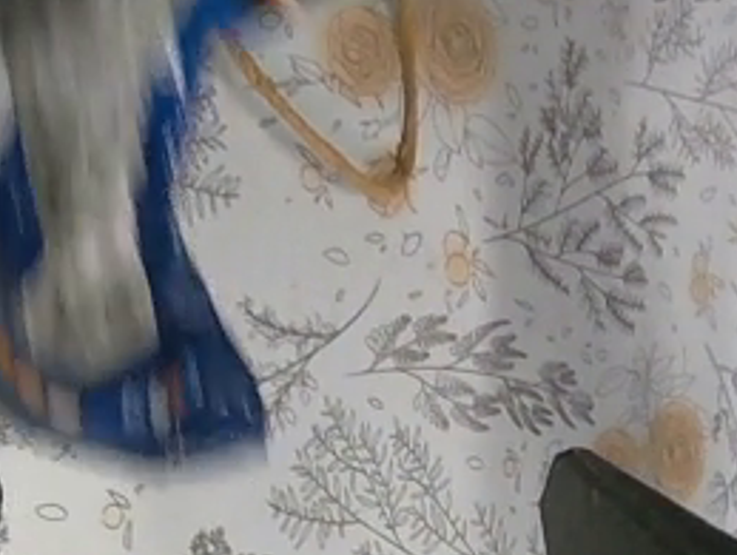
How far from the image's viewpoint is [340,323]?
0.318 m

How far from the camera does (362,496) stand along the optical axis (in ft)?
1.047

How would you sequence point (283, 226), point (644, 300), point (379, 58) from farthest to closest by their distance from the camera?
point (644, 300) > point (379, 58) > point (283, 226)

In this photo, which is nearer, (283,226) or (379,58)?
(283,226)

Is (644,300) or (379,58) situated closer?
(379,58)

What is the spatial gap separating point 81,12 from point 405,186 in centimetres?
20.2

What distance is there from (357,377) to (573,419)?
0.335 feet

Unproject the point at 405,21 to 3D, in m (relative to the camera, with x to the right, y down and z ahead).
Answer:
(0.011, -0.078, 0.343)

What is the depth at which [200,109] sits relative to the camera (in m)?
0.290

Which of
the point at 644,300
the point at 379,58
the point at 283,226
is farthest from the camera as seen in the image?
the point at 644,300

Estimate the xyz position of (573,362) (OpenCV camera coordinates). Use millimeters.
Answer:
(71, 30, 390)

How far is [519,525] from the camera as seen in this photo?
1.200 ft

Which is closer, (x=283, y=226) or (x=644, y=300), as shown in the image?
(x=283, y=226)

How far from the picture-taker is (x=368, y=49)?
332 millimetres

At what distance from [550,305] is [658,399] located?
0.073 meters

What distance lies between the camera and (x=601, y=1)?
0.414 meters

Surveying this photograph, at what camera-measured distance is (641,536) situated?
115 millimetres

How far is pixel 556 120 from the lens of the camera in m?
0.391

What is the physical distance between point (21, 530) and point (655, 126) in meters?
0.288

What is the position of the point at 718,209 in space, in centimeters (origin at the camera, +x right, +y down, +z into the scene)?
(14.1, -2.7, 46.0)

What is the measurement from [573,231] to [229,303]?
15.0 cm

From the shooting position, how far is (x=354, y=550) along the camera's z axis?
316mm

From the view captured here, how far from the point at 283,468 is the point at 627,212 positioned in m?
0.182
